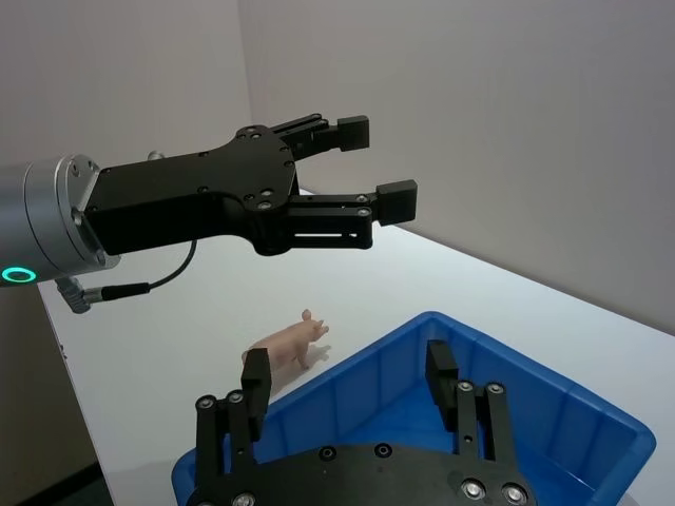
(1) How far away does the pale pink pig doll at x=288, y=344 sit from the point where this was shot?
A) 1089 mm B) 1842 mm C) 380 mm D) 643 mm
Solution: C
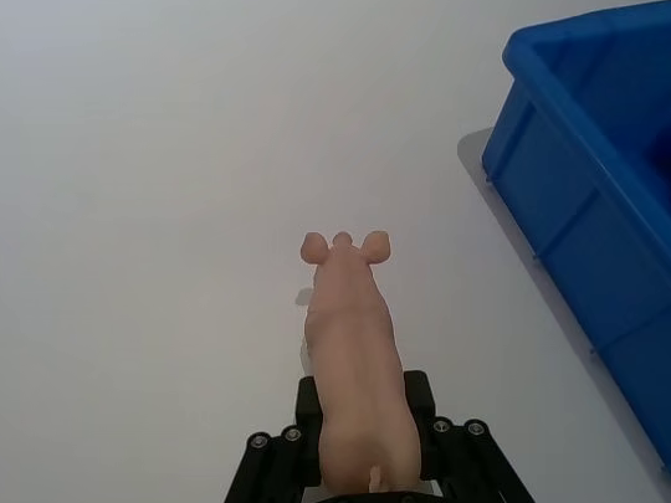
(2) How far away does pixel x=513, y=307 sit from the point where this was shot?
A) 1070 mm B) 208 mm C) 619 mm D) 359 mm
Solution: B
